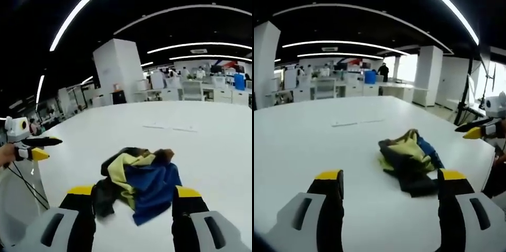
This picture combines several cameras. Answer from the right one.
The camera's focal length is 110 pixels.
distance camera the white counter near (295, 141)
About 35.3 cm.

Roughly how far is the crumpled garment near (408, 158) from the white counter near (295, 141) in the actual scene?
About 42.4 cm.

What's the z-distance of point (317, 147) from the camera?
About 35.5 cm.

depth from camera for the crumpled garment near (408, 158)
About 26.6 cm.

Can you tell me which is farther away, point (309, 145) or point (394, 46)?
Point (394, 46).

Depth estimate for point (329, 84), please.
About 201.6 cm.

